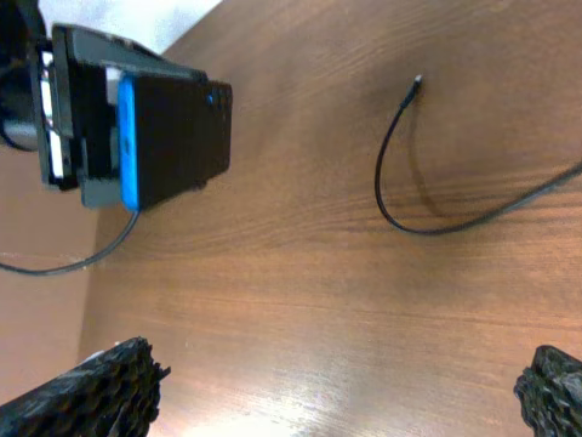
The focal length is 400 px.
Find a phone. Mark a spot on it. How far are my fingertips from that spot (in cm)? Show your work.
Where the fingertips would meet: pixel (343, 361), depth: about 9.5 cm
Phone: pixel (173, 114), depth: about 23.9 cm
Ahead = object depth - fingertip depth = 23.9 - 9.5 = 14.4 cm
Right of the fingertips: about -10.4 cm
Down from the fingertips: about -9.7 cm
Straight-line distance = sqrt(ahead^2 + right^2 + down^2) = sqrt(14.4^2 + (-10.4)^2 + (-9.7)^2) = 20.2 cm
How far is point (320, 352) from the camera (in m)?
0.367
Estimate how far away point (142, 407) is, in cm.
9.0
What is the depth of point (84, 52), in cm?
24.8
